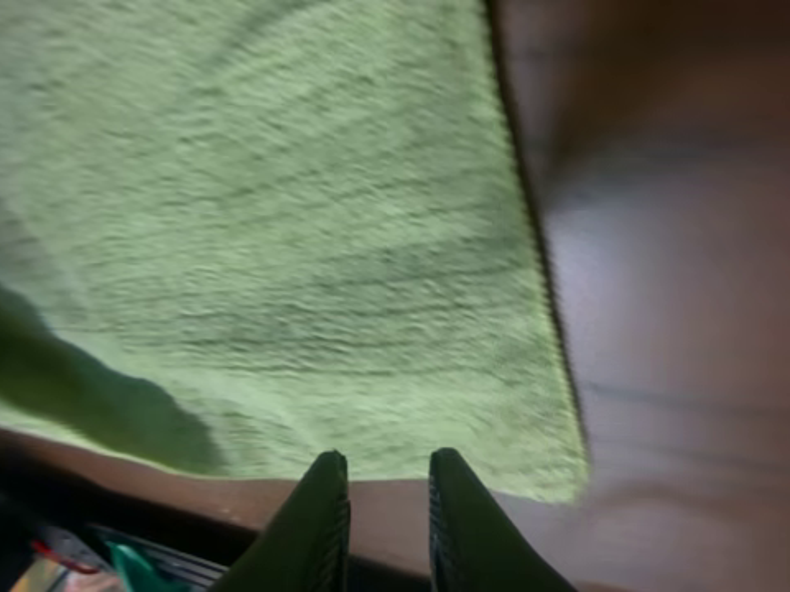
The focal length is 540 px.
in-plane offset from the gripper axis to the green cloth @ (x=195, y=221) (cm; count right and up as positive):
-5.0, 3.0
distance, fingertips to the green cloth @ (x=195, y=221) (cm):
8.6
